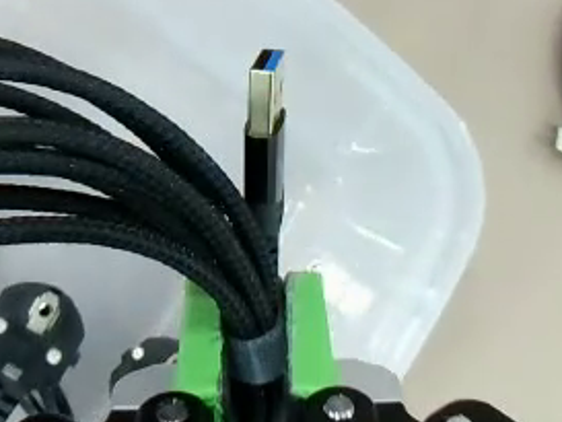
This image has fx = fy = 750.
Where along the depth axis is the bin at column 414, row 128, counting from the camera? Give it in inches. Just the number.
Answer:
8.9
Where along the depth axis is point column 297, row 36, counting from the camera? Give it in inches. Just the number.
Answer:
8.8
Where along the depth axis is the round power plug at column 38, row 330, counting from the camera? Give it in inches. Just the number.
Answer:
9.3
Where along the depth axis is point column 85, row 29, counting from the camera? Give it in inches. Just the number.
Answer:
11.6
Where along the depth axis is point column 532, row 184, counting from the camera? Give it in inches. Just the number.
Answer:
14.4
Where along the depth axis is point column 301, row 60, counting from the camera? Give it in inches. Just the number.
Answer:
9.5
